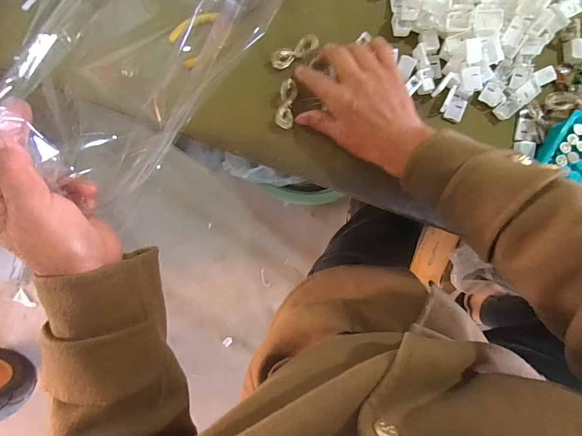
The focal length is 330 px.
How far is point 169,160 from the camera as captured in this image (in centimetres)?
106.2

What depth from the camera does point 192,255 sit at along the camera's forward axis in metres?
1.10

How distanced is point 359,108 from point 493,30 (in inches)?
6.98

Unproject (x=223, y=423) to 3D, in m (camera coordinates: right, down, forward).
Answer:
(-0.043, 0.132, 0.219)

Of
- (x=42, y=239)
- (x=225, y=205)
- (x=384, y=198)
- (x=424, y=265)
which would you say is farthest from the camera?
(x=225, y=205)

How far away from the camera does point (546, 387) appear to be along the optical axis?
0.20 metres

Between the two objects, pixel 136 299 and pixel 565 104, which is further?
pixel 565 104

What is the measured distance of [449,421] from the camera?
193 mm

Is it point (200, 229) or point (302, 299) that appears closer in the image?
point (302, 299)

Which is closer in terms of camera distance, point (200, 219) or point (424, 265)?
point (424, 265)

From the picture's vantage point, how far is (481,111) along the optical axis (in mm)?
377

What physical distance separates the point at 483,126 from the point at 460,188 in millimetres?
157

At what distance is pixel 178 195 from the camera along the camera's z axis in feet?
3.56

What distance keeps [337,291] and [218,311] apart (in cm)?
69.0

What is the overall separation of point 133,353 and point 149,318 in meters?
0.03

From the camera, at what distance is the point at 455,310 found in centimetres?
39.5

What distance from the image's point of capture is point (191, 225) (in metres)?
1.10

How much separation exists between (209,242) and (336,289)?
691 millimetres

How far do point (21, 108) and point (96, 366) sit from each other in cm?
20.0

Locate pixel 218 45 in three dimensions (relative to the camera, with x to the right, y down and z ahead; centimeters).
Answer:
(-6.0, -14.5, 27.5)

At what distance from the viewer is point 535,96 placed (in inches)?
14.39

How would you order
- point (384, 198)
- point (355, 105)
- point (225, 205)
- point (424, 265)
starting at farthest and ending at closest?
point (225, 205) → point (424, 265) → point (384, 198) → point (355, 105)

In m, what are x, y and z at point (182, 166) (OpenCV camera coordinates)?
(-0.345, -0.166, 1.072)
